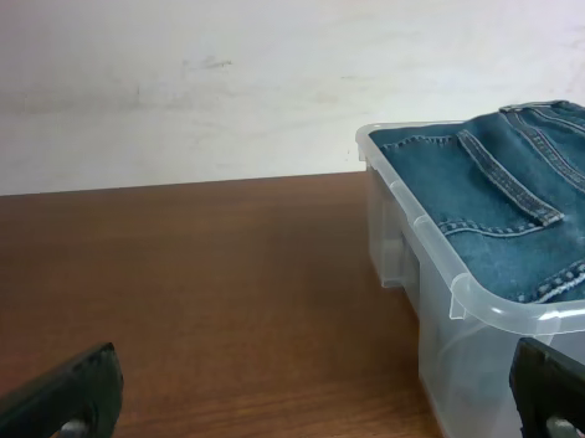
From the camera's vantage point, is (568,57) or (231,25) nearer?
(231,25)

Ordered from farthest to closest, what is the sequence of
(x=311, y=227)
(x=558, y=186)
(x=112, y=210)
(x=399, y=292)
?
1. (x=112, y=210)
2. (x=311, y=227)
3. (x=399, y=292)
4. (x=558, y=186)

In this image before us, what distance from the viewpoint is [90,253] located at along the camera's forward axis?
18.47 inches

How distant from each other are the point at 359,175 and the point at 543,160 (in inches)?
13.89

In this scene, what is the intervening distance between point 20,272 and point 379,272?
0.380 m

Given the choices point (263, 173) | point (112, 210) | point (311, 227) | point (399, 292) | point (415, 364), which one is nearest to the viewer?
point (415, 364)

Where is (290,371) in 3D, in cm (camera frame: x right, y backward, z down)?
(-0.1, -31.2, 11.8)

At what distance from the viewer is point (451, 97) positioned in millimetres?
607

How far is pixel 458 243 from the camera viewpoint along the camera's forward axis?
24.5cm

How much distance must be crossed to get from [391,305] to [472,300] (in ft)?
0.656

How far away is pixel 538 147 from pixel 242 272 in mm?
298

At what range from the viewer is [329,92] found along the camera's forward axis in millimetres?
590

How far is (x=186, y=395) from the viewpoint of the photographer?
0.984 feet

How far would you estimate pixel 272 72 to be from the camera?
1.875ft

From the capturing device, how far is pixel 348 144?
24.84 inches

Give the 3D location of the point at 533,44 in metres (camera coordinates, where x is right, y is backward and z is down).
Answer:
(0.362, -0.578, -0.264)

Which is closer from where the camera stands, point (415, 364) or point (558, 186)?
point (558, 186)

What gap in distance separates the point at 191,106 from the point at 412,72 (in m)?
0.326

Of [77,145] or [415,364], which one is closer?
[415,364]

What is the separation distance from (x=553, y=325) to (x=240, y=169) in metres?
0.525

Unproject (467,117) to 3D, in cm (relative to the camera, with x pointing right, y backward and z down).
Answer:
(28.0, -62.5, -16.3)

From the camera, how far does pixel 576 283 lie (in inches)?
8.19

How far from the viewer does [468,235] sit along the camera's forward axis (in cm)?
25.0
